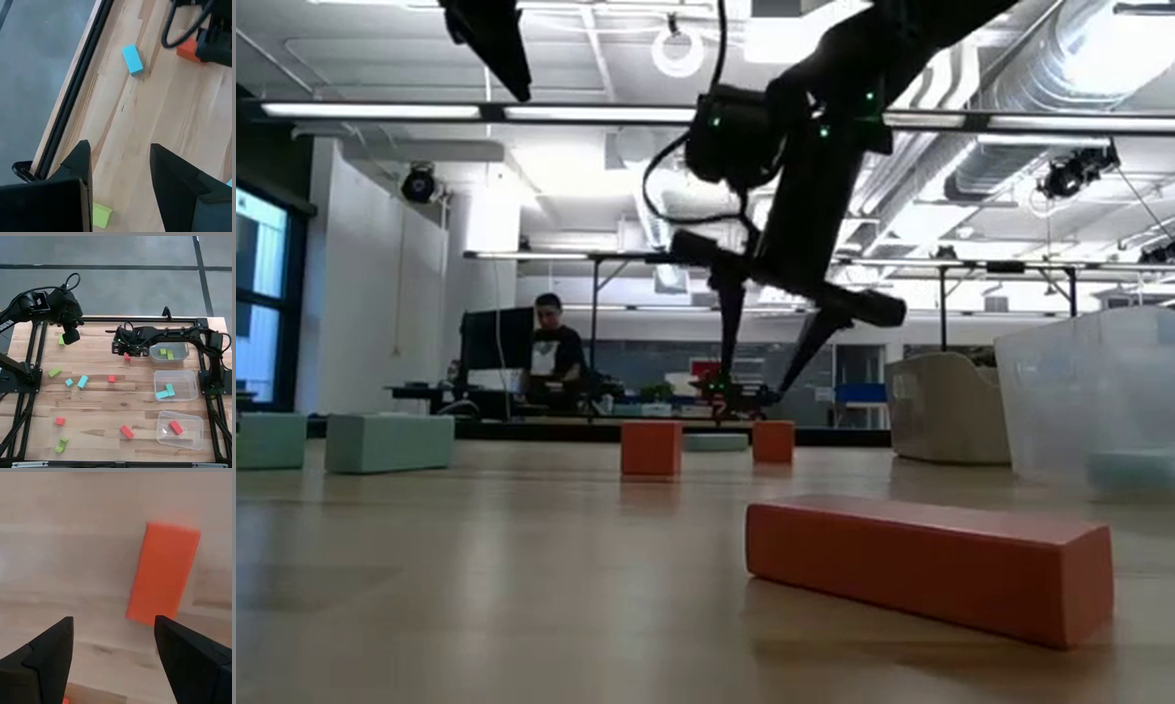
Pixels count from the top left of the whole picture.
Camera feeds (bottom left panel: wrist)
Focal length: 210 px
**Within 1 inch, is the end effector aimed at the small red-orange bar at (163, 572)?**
No.

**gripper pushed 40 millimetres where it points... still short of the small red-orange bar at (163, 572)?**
No.

